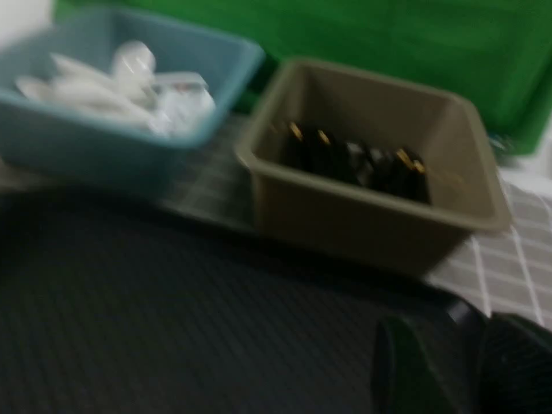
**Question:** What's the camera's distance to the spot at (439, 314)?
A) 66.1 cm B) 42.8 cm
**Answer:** B

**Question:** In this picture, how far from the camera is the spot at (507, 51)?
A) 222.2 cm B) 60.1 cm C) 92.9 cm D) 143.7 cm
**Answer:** B

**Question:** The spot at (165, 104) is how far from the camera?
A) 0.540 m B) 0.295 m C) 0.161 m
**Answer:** A

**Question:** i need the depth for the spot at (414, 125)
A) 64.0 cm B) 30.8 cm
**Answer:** A

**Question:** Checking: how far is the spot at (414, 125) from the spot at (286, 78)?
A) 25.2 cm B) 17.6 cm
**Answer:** B

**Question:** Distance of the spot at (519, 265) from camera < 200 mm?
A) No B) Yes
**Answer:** A

